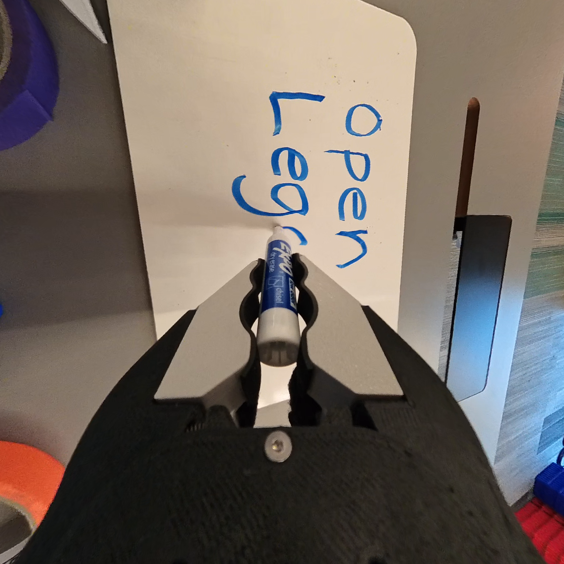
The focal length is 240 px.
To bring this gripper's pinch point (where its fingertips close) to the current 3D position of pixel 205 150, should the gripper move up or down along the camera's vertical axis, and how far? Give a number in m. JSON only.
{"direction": "up", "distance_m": 0.075}

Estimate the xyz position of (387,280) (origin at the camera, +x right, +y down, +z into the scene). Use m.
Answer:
(0.108, -0.001, 0.243)

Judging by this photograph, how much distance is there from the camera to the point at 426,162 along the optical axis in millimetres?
236

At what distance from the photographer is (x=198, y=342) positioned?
8.0 cm

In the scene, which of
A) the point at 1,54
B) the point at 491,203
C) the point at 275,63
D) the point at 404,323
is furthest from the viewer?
the point at 491,203

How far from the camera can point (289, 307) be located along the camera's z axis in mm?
102

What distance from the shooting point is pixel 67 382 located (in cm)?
15.2

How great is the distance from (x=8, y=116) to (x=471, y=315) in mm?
443

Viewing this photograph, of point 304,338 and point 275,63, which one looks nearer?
point 304,338

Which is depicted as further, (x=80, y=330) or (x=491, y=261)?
(x=491, y=261)

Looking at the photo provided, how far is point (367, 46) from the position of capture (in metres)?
0.19

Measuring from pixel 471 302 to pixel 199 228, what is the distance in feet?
1.12

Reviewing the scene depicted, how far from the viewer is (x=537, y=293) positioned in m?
1.92

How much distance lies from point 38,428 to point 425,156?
0.38m

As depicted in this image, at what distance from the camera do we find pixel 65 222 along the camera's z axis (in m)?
0.14

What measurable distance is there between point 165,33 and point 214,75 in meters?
0.03

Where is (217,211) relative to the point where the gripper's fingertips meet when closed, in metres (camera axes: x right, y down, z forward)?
(-0.044, -0.037, 0.016)

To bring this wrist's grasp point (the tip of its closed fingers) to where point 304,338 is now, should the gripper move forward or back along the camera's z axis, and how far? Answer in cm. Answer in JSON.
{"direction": "back", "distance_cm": 7.2}

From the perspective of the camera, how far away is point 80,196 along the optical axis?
0.456ft

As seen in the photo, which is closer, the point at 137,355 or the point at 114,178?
the point at 114,178

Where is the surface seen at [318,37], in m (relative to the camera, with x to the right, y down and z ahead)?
(0.027, -0.180, 0.174)

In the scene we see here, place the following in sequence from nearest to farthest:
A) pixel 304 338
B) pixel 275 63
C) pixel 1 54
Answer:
pixel 304 338
pixel 1 54
pixel 275 63

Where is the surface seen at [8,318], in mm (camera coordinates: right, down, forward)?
(-157, 21, 136)

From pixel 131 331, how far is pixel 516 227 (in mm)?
457

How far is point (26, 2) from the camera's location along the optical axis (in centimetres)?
10.6

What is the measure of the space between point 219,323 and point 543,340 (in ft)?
10.31

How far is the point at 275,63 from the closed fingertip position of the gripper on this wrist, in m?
0.14
